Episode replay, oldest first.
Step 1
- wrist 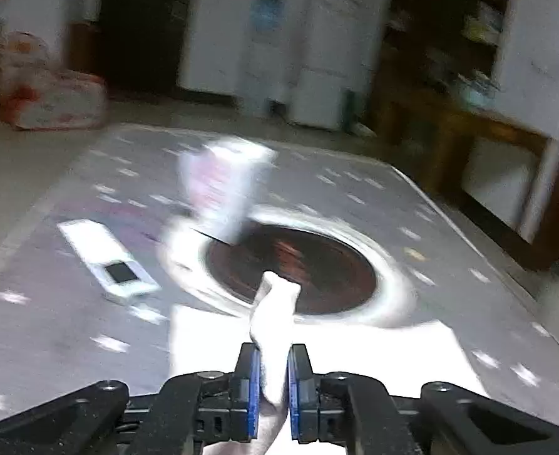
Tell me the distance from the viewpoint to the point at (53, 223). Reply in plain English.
The point at (53, 223) appears at a camera distance of 566 millimeters.
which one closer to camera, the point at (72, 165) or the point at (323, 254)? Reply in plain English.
Of the point at (72, 165) and the point at (323, 254), nearest the camera position is the point at (323, 254).
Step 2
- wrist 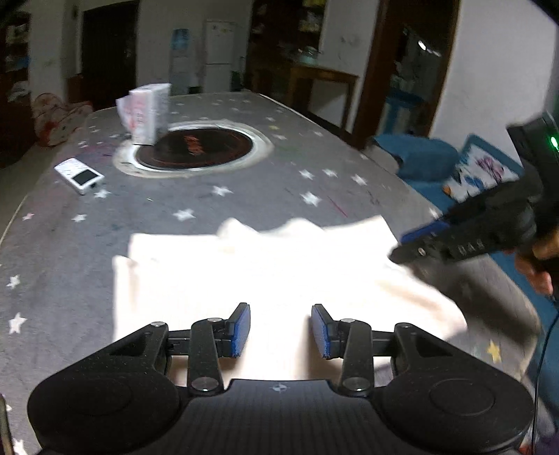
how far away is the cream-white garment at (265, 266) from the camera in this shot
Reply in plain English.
The cream-white garment at (265, 266) lies at roughly 218 millimeters from the camera.
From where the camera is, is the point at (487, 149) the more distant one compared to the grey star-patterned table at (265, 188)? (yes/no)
Yes.
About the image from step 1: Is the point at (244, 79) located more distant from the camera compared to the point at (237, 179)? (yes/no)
Yes.
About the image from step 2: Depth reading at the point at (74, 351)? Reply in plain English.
The z-distance from the camera to the point at (74, 351) is 147 millimeters.
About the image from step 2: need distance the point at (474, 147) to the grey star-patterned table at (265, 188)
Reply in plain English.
The point at (474, 147) and the grey star-patterned table at (265, 188) sit about 1615 millimeters from each other.
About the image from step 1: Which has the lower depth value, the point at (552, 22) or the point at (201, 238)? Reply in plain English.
Measured from the camera, the closer of the point at (552, 22) and the point at (201, 238) is the point at (201, 238).
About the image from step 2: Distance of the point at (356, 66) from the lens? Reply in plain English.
The distance from the camera to the point at (356, 66) is 2066 millimeters.
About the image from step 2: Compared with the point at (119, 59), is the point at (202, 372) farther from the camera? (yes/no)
No.
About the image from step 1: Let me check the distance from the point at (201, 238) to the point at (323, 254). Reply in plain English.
The 3D distance between the point at (201, 238) and the point at (323, 254) comes to 169 millimeters.
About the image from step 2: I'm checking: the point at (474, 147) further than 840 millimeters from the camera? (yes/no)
Yes.
